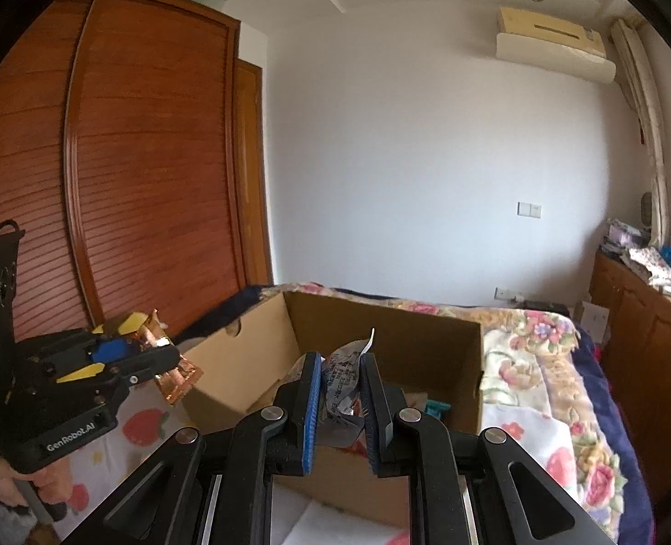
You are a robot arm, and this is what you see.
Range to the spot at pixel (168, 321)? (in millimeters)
Relative to the camera, the spot at pixel (168, 321) sits at a depth of 861 millimeters.
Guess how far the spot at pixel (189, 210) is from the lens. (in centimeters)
The estimated depth of the spot at pixel (189, 210) from the camera is 91.2 centimeters.
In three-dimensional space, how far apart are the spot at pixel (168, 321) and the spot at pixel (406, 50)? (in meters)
The 3D distance between the spot at pixel (168, 321) and the spot at pixel (406, 50) comes to 2.079 meters.
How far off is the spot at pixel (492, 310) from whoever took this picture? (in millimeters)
The camera sees the spot at pixel (492, 310) at a depth of 1033 millimeters.
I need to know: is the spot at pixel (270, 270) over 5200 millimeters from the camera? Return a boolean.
false
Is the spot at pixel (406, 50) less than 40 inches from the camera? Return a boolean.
false
